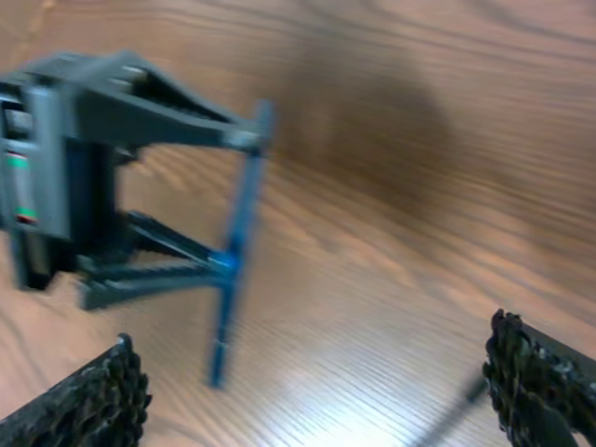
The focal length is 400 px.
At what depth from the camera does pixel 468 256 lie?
280 mm

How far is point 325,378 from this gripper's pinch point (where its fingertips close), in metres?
0.22

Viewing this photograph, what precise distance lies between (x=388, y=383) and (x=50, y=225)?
0.23 m

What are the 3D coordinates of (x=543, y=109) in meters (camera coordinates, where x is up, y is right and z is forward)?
(0.082, 0.177, 0.286)

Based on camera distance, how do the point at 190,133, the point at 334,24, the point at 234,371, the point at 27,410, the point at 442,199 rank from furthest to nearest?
the point at 334,24 > the point at 234,371 > the point at 442,199 > the point at 190,133 > the point at 27,410

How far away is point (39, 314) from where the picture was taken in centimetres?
46.3

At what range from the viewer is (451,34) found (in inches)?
13.20

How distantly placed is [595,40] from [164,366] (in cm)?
43.2

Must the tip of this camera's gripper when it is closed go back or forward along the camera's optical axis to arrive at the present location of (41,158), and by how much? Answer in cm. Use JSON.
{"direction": "forward", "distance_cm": 5.3}

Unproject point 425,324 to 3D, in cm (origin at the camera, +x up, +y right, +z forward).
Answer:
(-7.0, 8.9, 27.9)

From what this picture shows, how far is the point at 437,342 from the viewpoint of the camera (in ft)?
0.90

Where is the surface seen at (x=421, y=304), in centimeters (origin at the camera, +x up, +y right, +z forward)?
(-5.7, 8.7, 28.4)

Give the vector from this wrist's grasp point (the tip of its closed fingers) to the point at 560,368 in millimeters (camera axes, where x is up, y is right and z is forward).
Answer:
(8, 48, -22)

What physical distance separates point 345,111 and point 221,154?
0.13 m

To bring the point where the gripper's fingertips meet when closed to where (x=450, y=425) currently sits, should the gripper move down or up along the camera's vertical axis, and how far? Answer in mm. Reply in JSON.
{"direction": "down", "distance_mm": 94}

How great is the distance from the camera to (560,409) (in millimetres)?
64

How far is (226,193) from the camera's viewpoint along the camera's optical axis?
0.39 meters

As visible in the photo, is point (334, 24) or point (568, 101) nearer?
point (568, 101)

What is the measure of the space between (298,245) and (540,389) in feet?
0.89

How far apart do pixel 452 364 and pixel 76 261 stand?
0.23m

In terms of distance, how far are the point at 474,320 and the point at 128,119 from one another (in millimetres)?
239

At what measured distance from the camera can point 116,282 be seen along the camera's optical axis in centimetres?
19.7

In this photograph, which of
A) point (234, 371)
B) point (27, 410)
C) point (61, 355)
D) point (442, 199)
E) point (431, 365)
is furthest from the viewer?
point (61, 355)

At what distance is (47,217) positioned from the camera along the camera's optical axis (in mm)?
162

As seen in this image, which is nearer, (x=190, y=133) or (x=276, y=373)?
(x=190, y=133)

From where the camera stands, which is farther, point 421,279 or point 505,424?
point 421,279

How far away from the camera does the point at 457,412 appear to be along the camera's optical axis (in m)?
0.26
